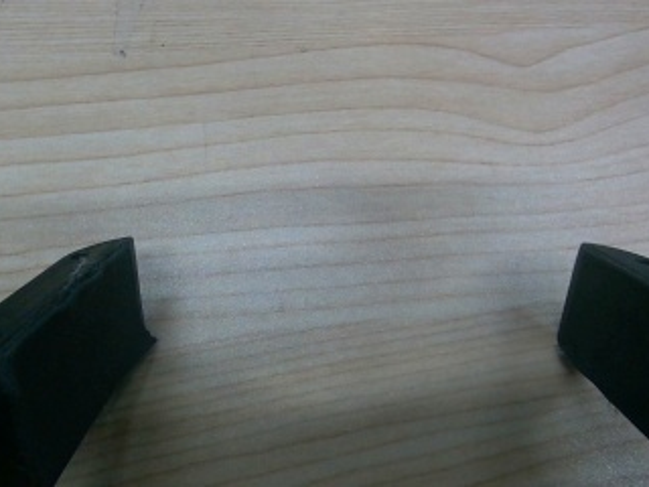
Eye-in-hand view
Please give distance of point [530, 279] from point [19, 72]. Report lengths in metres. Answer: 0.152m
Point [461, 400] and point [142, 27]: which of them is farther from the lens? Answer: Point [142, 27]
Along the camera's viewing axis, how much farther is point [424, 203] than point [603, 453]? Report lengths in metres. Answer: 0.023m
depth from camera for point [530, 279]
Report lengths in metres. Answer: 0.105m
